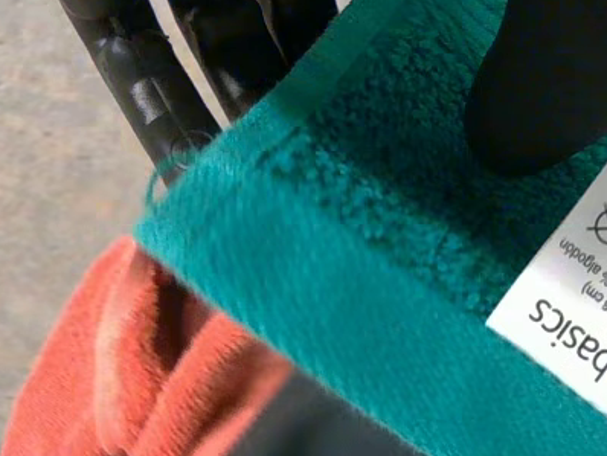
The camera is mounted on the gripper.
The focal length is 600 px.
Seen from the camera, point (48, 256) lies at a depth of 55.4 cm.
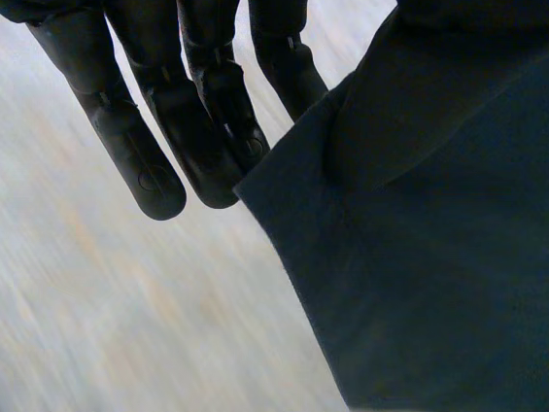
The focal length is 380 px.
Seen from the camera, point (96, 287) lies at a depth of 53.3 cm.
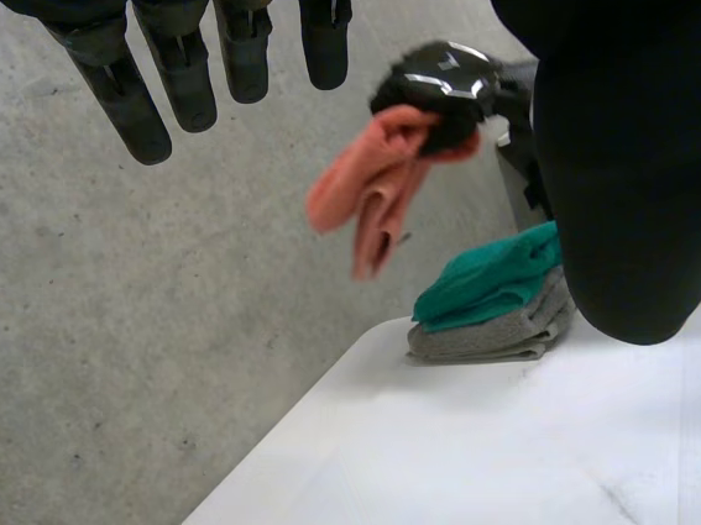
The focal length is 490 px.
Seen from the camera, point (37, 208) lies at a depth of 58.0 cm.
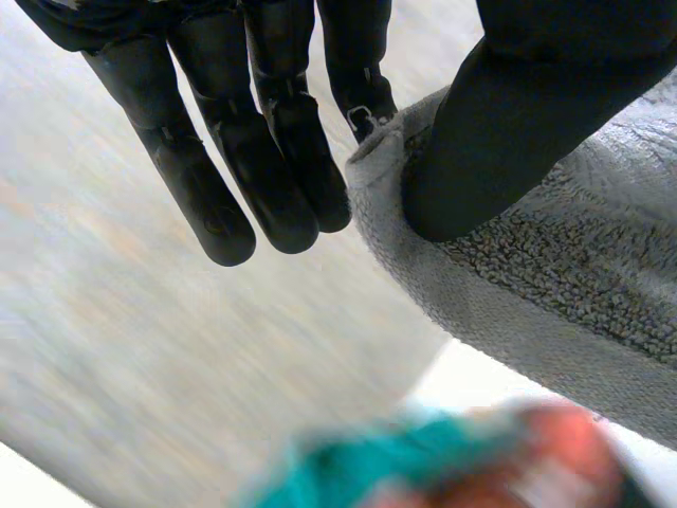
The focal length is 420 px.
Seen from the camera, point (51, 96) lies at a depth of 51.3 cm.
